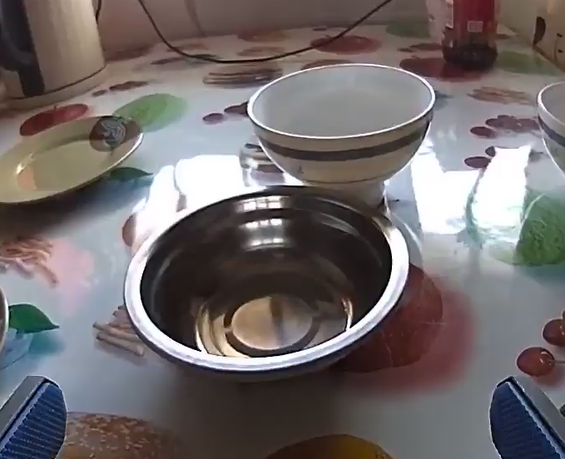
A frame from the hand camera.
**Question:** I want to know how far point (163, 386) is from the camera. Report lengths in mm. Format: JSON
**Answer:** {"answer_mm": 222}

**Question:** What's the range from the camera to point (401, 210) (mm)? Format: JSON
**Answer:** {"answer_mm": 318}

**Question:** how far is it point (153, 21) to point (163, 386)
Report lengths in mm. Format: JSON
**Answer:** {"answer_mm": 687}

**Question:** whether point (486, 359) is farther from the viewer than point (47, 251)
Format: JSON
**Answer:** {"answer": false}

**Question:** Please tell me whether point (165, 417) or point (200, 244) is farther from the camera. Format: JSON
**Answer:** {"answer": "point (200, 244)"}

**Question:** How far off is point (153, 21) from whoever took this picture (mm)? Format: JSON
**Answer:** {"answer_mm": 755}

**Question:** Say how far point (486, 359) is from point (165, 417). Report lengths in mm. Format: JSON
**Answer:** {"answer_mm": 146}

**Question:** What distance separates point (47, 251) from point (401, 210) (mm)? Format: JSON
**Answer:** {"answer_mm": 236}

